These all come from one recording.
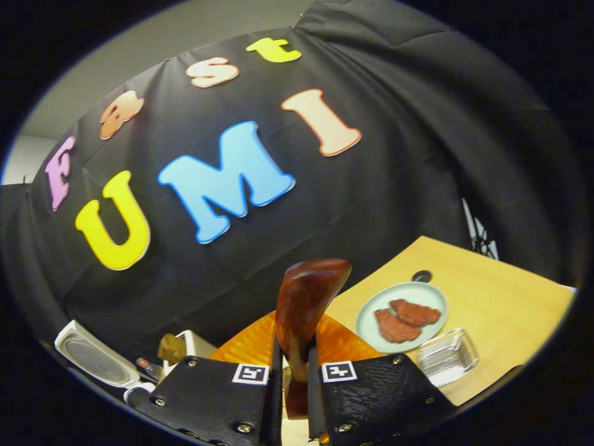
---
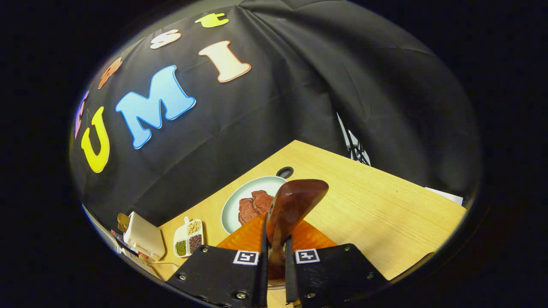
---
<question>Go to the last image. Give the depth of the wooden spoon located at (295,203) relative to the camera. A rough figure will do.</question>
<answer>70 millimeters</answer>
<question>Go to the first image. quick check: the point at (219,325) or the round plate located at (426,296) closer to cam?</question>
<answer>The round plate located at (426,296)</answer>
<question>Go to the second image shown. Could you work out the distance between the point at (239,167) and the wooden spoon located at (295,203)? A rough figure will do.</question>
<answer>519 millimeters</answer>
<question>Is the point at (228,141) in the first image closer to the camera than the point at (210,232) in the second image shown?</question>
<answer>No</answer>
